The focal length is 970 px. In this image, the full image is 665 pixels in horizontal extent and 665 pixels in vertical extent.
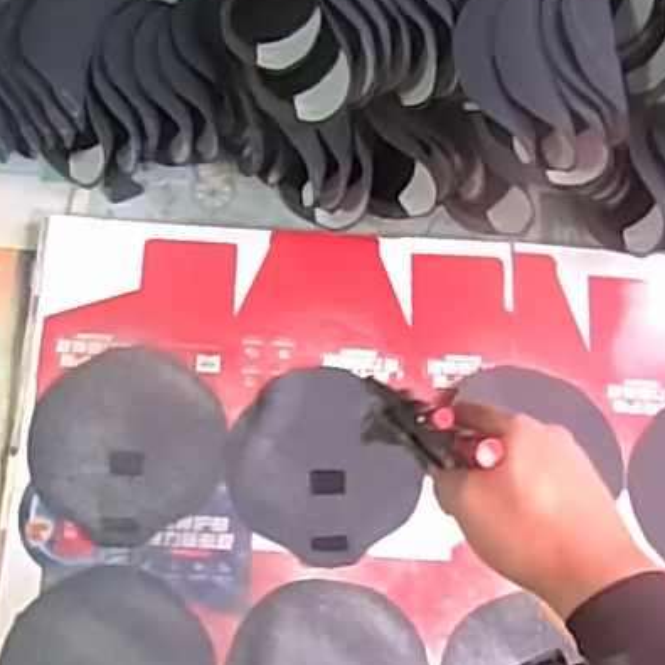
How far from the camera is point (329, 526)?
75.4 centimetres

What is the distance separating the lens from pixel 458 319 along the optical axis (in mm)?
824

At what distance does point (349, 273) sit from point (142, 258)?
17.5 centimetres

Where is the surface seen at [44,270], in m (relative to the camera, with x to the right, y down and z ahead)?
(-0.239, -0.051, 0.791)

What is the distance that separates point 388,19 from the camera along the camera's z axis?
2.314 feet

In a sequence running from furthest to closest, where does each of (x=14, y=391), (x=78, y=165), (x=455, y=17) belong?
1. (x=78, y=165)
2. (x=14, y=391)
3. (x=455, y=17)

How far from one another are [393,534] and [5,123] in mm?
446

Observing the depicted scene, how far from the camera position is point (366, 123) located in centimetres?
79.9

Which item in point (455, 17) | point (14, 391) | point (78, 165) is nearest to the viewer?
point (455, 17)

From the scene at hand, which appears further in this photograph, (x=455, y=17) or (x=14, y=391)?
(x=14, y=391)

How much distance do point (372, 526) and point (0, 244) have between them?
1.271 ft

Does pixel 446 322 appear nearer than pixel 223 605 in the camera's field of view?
No

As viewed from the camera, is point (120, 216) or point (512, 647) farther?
point (120, 216)

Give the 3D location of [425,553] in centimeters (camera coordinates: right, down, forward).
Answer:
(6.9, 16.5, 75.0)

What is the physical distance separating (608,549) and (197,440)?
362mm

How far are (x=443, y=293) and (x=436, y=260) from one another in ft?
0.096

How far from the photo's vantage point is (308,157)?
2.510 feet

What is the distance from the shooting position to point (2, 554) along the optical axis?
71.8cm

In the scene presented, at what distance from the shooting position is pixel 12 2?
2.553 feet

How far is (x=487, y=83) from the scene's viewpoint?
69.7cm

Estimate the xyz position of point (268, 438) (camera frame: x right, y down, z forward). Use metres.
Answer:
(-0.051, 0.083, 0.767)

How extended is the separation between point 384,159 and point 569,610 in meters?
0.435

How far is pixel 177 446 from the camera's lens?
757 millimetres
